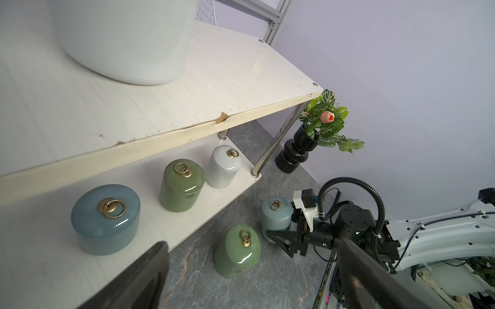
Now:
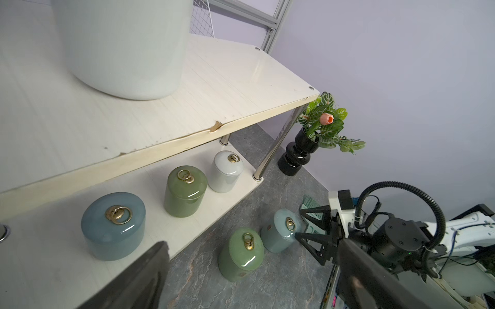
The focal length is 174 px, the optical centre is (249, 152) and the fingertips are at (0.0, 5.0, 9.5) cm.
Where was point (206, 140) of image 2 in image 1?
[210, 132]
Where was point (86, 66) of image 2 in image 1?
[80, 44]
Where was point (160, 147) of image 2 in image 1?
[162, 138]
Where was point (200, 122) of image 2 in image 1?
[205, 113]
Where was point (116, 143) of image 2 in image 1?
[113, 131]
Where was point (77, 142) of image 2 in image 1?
[68, 128]
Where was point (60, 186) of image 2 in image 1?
[47, 176]
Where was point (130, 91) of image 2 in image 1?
[130, 75]
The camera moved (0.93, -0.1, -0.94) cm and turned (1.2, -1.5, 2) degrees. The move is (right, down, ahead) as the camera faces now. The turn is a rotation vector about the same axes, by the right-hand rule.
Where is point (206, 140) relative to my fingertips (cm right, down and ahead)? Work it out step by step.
Same point in image 1: (210, 132)
Lens distortion: small
Without the rotation = (210, 132) rotated by (-1.2, 1.5, -2) degrees = (214, 137)
Shift in x = 214 − 206 = 8 px, too small to triangulate
Depth by eye ≈ 14.8 cm
Right of the camera = (x − centre x) × depth / focal length = (206 − 249) × 14.8 / 174 = -3.7 cm
Down from the camera = (y − centre y) × depth / focal length = (140 − 152) × 14.8 / 174 = -1.0 cm
From the fingertips = (right, down, depth) − fingertips = (-3.7, -1.0, 14.8) − (0.0, 5.0, 9.5) = (-3.7, -6.0, 5.3) cm
Between the fingers? no
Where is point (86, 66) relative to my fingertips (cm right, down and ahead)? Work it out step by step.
Same point in image 1: (80, 44)
Lens distortion: small, but non-square pixels can throw off triangulation
Depth by eye ≈ 10.6 cm
Right of the camera ≈ -10.0 cm
Down from the camera ≈ -4.9 cm
From the fingertips = (right, down, depth) − fingertips = (-10.0, -4.9, 10.6) − (0.0, 5.0, 9.5) = (-10.0, -9.9, 1.1) cm
Between the fingers? no
